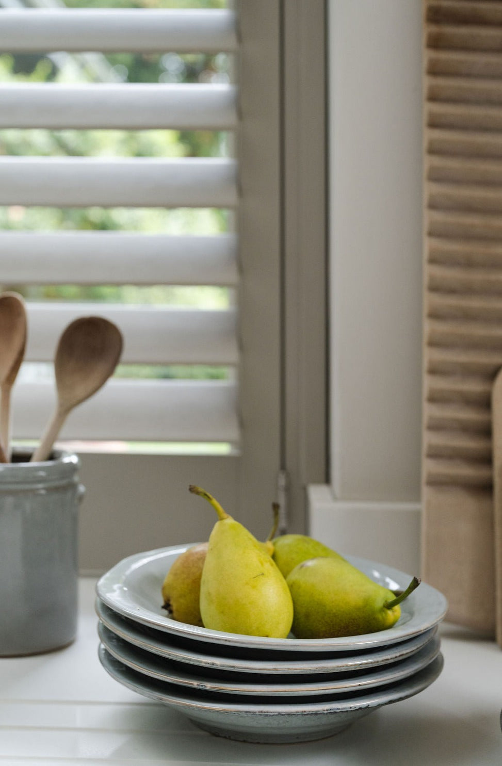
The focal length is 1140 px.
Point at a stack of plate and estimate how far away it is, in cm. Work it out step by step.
Location: (261, 666)
Endpoints: (102, 644), (436, 675)
Apparent span = √((436 − 102)² + (675 − 644)²) = 335 px
Actual span ≈ 20.6 cm
Distance = focal length × actual span / apparent span = 1140 × 20.6 / 335 = 70.1 cm
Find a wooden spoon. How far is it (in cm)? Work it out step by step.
Location: (80, 370)
Endpoints: (37, 460), (103, 319)
Apparent span = √((103 − 37)² + (460 − 319)²) = 156 px
Actual span ≈ 12.4 cm
Distance = focal length × actual span / apparent span = 1140 × 12.4 / 156 = 90.6 cm
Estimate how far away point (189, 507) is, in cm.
109.4
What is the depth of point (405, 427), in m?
1.000
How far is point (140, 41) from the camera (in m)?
1.035
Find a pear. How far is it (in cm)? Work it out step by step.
Location: (241, 581)
Endpoints: (197, 486), (264, 635)
Apparent span = √((264 − 197)² + (635 − 486)²) = 163 px
Actual span ≈ 10.2 cm
Distance = focal length × actual span / apparent span = 1140 × 10.2 / 163 = 71.3 cm
